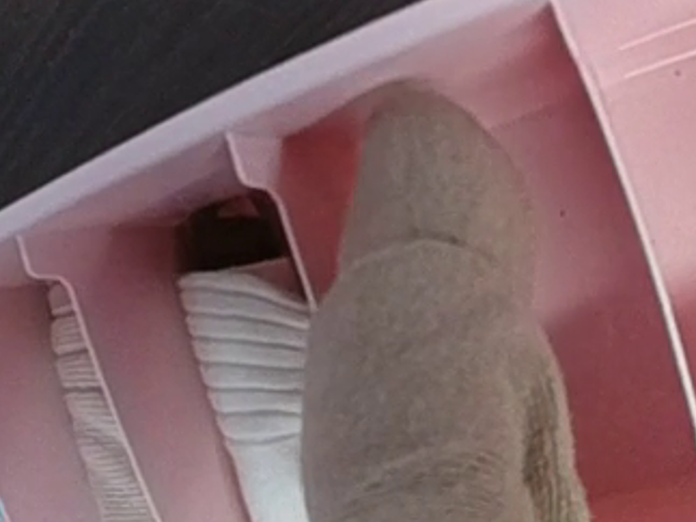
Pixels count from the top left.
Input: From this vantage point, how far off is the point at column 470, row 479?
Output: 0.082 metres.
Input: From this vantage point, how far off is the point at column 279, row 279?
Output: 0.167 metres.
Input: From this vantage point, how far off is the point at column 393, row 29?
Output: 0.104 metres.
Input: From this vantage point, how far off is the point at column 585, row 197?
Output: 0.175 metres.
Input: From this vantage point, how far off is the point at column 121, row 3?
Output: 0.226 metres.
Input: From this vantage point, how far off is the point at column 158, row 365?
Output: 0.162 metres.
